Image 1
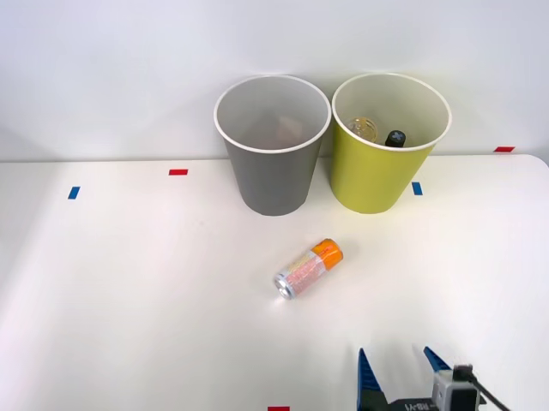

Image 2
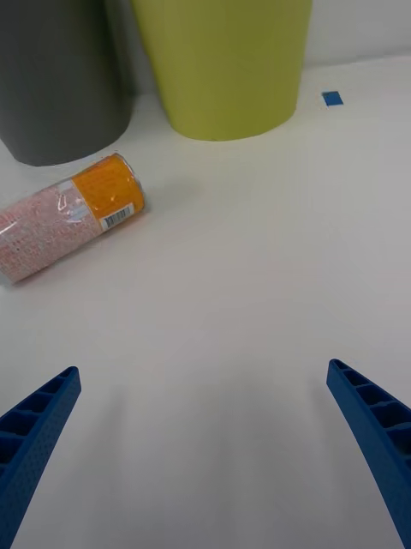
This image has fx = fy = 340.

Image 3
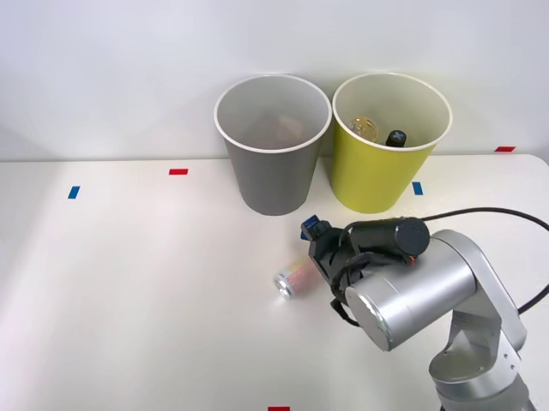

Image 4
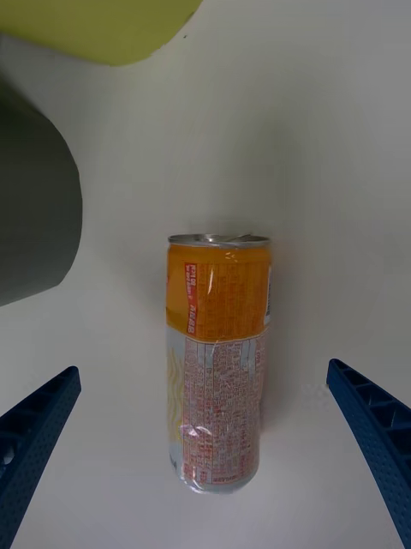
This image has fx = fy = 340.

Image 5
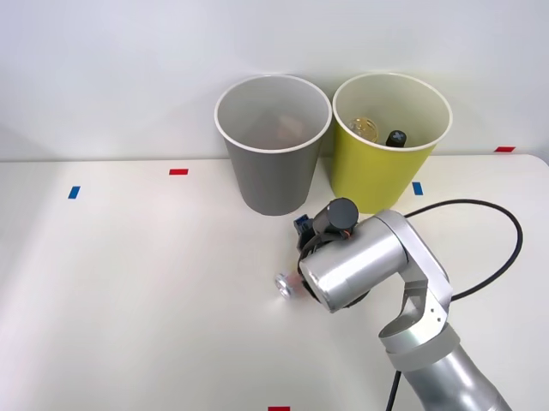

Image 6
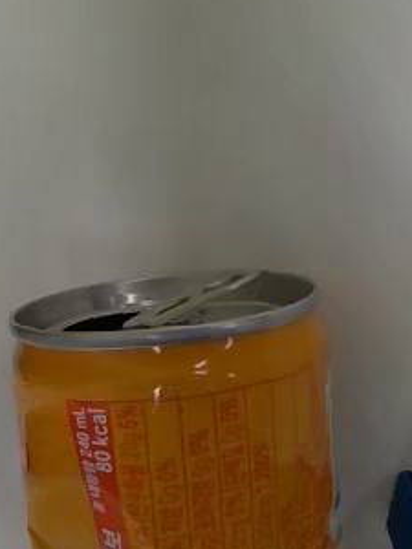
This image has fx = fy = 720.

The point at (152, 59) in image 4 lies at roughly 20 cm from the camera.
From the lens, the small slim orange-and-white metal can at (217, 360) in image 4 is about 16 cm away.
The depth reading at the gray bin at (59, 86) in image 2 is 33 cm.
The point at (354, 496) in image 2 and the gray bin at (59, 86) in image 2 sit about 40 cm from each other.
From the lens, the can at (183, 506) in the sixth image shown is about 10 cm away.
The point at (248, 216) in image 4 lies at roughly 19 cm from the camera.
